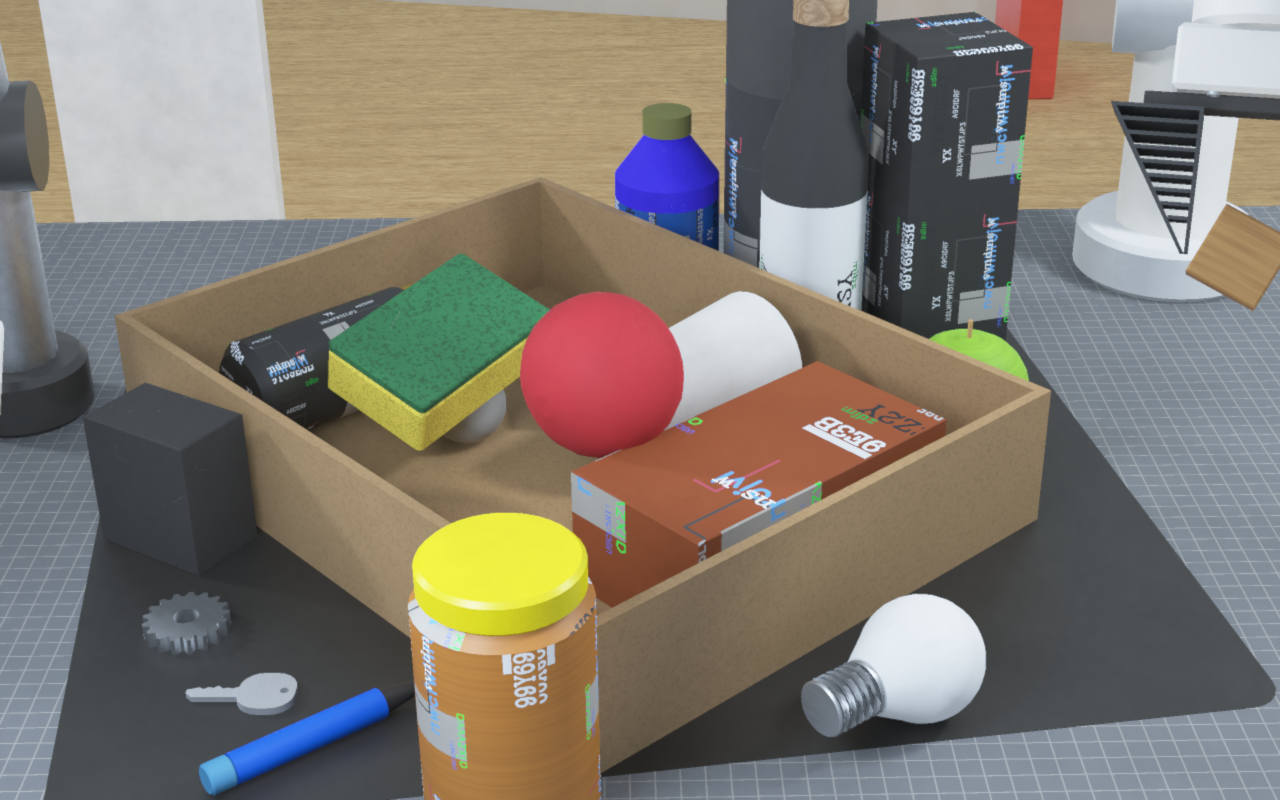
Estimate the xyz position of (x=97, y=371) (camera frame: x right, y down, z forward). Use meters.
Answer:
(-0.326, -0.017, 1.116)

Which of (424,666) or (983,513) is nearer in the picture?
(424,666)

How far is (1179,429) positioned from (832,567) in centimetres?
29.6

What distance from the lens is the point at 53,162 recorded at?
3627mm

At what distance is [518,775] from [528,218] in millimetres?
541

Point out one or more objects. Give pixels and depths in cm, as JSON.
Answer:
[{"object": "jar", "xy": [505, 661], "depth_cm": 68.2}, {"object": "bottle", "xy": [816, 164], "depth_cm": 101.8}]

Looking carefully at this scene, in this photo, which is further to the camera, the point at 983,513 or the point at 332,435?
the point at 332,435

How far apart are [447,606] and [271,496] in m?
0.28

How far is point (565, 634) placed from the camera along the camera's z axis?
2.265ft

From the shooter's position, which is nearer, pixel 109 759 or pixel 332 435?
pixel 109 759

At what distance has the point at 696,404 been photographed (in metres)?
0.98

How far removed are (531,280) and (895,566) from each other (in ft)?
1.33

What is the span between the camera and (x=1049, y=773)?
78.0cm

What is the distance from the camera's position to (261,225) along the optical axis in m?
1.31

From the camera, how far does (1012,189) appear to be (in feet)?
3.45

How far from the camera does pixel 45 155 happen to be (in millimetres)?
1018

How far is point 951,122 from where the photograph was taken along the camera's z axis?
1.02m

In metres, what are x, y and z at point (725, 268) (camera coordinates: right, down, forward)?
(0.049, -0.076, 1.070)
